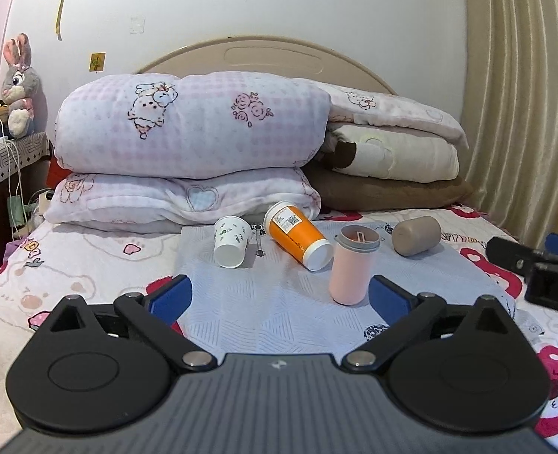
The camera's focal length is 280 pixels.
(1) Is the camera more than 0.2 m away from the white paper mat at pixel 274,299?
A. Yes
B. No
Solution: A.
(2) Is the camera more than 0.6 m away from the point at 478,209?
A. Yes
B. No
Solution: A.
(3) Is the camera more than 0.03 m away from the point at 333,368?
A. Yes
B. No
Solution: A.
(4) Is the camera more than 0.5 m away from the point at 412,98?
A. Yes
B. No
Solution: A.
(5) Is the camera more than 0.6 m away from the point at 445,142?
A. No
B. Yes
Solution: B.
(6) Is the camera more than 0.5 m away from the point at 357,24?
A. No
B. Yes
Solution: B.
